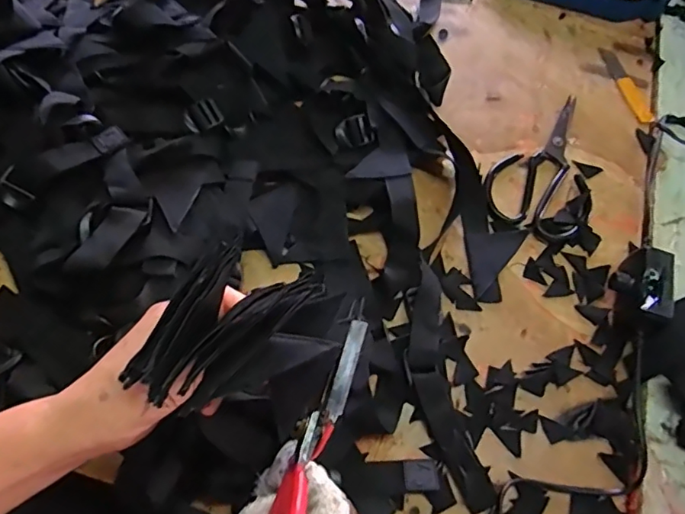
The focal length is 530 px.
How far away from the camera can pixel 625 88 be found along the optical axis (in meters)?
0.59

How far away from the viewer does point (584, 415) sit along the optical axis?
44.6 centimetres

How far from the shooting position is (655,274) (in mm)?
450

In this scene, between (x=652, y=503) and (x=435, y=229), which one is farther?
(x=435, y=229)

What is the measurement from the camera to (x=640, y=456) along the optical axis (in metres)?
0.42

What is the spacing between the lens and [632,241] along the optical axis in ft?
1.70

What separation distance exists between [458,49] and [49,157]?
0.44 meters

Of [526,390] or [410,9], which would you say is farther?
[410,9]

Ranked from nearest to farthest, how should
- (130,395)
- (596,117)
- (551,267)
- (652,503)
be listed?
(130,395), (652,503), (551,267), (596,117)

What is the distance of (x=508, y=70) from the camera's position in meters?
0.60

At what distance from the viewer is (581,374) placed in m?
0.46

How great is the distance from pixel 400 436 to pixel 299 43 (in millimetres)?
397

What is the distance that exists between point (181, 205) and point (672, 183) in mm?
478

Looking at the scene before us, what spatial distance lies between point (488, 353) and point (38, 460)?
341 millimetres

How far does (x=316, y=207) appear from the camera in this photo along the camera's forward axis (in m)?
0.51

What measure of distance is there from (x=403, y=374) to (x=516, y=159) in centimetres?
26.0

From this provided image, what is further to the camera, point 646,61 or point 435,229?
point 646,61

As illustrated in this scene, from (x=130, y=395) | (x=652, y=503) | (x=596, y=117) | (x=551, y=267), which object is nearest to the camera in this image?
(x=130, y=395)

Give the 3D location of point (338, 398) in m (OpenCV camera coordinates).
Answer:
(-0.002, 0.082, 0.311)

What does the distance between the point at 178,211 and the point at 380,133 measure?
20.8cm

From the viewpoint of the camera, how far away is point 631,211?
0.53m

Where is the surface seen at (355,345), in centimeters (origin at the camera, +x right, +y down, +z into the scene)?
(0.8, 5.2, 31.4)

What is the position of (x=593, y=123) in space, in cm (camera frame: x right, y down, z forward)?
(27.0, -14.3, 57.4)
